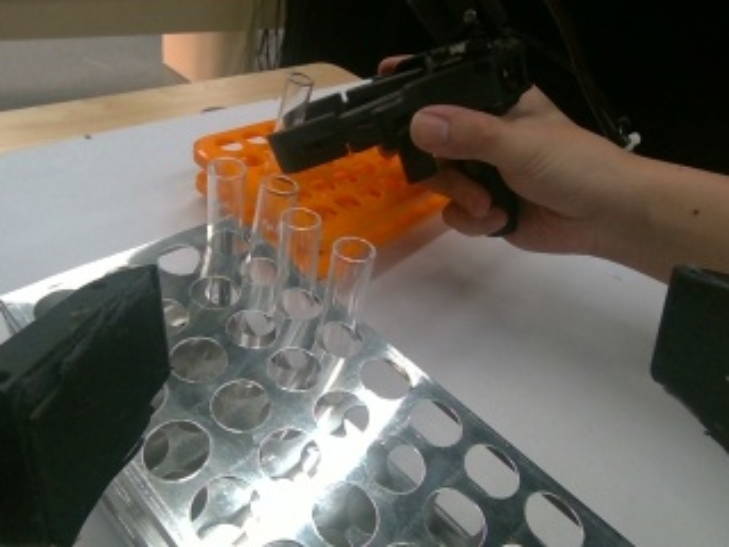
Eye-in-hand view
- farthest of the spot at pixel (297, 128) and the spot at pixel (415, 479): The spot at pixel (297, 128).
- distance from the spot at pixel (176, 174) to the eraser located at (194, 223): Not in frame.
- the spot at pixel (627, 178) or the metal rack located at (354, 456) in front: The metal rack located at (354, 456).
- the spot at pixel (634, 99) z distance from camera: 1.005 meters.
